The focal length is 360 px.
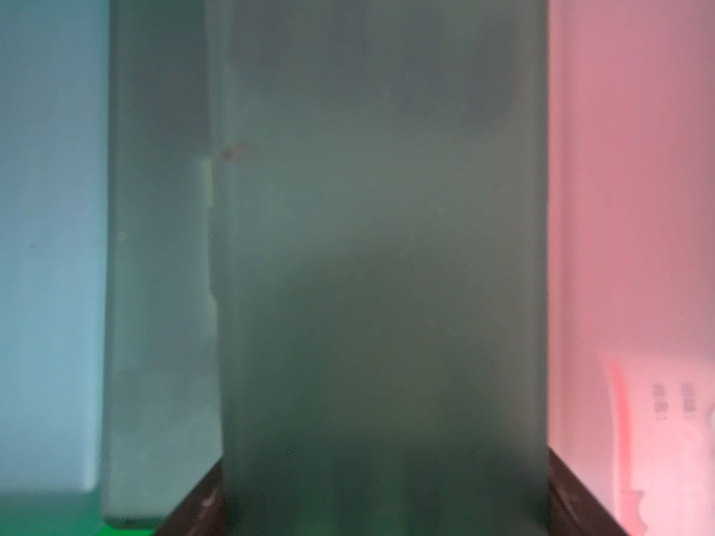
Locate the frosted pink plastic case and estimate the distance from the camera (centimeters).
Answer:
(655,221), 11.4 centimeters

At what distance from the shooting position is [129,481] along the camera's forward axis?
0.14 meters

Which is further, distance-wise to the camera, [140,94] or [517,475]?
[140,94]

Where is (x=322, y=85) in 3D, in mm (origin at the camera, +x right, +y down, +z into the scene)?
(-7, -37, 79)

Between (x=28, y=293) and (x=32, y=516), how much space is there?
0.256 ft

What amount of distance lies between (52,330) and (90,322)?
0.01m

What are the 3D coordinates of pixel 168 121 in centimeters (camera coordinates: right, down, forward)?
(-6.9, -5.1, 14.3)

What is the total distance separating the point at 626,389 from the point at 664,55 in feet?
0.36

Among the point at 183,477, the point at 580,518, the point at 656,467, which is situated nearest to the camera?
the point at 580,518

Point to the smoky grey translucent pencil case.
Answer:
(380, 221)

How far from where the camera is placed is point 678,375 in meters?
0.11

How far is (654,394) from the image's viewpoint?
0.11 m

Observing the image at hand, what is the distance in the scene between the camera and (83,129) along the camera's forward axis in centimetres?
15.1

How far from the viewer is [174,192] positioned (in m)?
0.14

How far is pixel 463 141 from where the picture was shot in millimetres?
77

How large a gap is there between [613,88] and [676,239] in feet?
0.18

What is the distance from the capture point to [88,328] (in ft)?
0.50

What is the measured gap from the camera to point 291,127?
79 mm
